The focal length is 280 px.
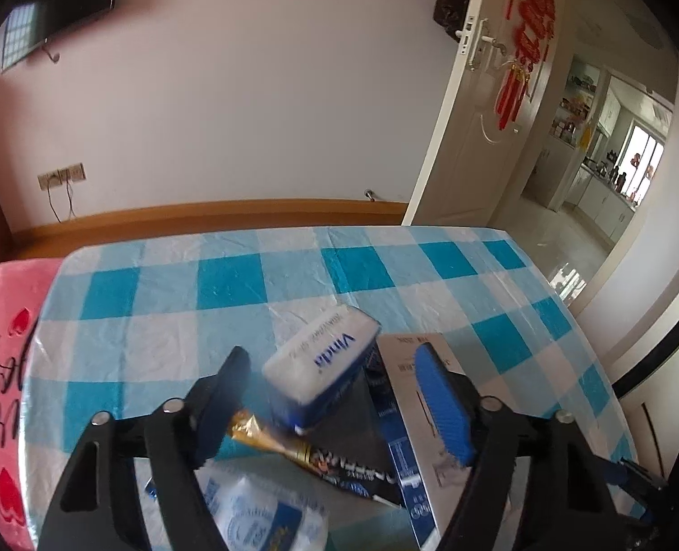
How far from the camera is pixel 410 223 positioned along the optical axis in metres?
1.075

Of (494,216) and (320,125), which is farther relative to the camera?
(494,216)

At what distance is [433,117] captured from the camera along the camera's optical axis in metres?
1.155

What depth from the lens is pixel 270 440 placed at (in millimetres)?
116

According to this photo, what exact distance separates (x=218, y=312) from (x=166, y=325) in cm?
4.3

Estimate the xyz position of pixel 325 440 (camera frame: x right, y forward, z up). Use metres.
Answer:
(-0.008, 0.144, -0.099)

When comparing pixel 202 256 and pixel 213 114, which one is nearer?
pixel 202 256

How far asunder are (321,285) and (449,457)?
164 mm

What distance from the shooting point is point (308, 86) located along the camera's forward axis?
36.72 inches

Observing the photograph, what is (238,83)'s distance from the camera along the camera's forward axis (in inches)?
33.29

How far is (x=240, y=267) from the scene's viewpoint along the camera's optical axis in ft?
0.743

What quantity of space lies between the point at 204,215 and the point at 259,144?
1.505 feet

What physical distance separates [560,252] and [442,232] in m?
3.045

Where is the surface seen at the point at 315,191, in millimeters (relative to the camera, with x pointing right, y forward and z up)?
(-116, 1329, 417)

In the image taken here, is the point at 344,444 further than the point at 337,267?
No

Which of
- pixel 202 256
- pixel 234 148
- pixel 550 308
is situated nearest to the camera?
pixel 202 256

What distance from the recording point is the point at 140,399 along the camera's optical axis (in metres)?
0.130

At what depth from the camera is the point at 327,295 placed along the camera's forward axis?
0.225 metres

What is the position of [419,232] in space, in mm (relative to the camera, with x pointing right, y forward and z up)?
(95, 318, 51)

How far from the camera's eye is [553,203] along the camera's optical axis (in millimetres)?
2655

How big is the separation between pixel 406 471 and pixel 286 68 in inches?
47.44

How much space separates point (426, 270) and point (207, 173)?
1.157 m

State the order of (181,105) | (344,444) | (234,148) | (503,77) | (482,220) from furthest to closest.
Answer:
(482,220) → (234,148) → (181,105) → (503,77) → (344,444)
